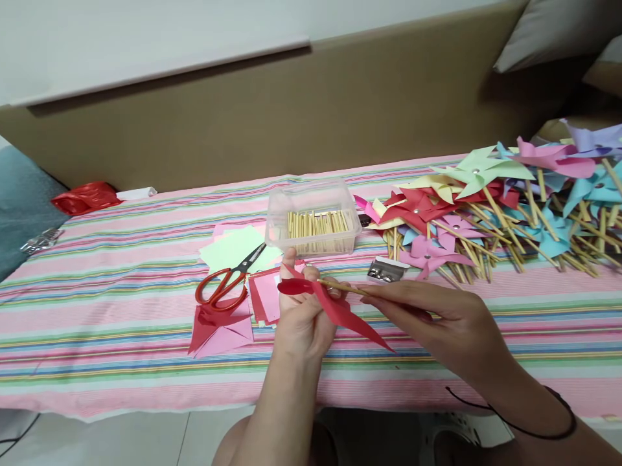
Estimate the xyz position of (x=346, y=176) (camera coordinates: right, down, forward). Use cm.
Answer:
(10.6, -22.5, 63.0)

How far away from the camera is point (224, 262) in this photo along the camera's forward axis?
0.431 meters

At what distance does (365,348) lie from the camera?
0.299 meters

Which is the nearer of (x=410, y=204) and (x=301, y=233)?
(x=410, y=204)

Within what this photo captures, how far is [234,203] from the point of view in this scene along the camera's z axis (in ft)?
1.976

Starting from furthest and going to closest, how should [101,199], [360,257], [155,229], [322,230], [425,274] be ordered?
[101,199] → [155,229] → [322,230] → [360,257] → [425,274]

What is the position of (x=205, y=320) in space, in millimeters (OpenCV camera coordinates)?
(-162, 177, 305)

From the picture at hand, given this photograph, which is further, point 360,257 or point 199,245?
point 199,245

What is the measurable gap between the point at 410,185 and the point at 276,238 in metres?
0.300

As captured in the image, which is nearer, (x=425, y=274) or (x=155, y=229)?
(x=425, y=274)

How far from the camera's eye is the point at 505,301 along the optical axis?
1.093 ft

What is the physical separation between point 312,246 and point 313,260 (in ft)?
0.132

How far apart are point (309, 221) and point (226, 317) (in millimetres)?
305

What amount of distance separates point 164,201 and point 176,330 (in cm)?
54.6

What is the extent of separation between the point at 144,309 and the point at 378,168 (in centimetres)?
74.2

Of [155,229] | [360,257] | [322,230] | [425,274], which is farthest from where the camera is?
[155,229]

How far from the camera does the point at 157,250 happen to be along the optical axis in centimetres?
48.9

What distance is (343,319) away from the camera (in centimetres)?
13.9

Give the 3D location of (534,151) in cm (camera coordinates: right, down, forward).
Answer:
(30.5, -14.9, 30.6)

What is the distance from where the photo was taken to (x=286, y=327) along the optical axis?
19.5 centimetres

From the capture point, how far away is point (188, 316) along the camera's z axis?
360 mm

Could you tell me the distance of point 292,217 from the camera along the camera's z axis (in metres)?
0.499

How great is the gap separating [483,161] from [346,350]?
425 mm
